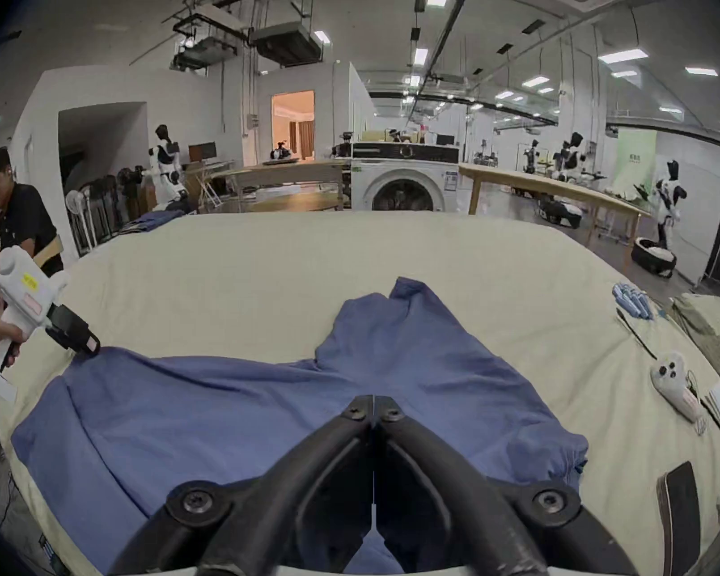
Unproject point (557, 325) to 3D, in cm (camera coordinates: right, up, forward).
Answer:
(31.6, -6.1, 32.3)

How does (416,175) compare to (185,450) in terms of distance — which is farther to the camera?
(416,175)

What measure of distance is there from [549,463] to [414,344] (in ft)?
0.643

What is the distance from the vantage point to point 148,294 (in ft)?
1.344

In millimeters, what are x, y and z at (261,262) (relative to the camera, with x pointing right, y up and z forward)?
(-216, 55, 533)

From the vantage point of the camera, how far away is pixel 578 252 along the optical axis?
629 mm

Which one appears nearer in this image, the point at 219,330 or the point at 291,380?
the point at 291,380

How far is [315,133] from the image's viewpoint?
5.361 meters

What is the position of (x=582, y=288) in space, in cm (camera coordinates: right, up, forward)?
(49.7, -0.2, 42.3)

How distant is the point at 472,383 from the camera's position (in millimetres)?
235

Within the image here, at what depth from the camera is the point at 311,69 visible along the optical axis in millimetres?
4528

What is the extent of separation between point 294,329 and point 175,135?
585.5cm

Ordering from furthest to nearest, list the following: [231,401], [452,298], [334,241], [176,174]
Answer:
[176,174], [334,241], [452,298], [231,401]

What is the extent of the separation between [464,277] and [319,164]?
1192 mm

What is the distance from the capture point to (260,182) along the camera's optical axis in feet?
4.808

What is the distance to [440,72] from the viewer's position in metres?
5.535

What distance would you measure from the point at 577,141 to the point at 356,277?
4417mm

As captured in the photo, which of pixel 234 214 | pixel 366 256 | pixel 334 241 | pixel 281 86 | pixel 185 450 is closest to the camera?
pixel 185 450

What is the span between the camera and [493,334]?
1.041 feet

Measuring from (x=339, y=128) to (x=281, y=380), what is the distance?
635.5cm

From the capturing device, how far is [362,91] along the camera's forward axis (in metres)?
5.961

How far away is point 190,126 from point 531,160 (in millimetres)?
7853

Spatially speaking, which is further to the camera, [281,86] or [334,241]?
[281,86]
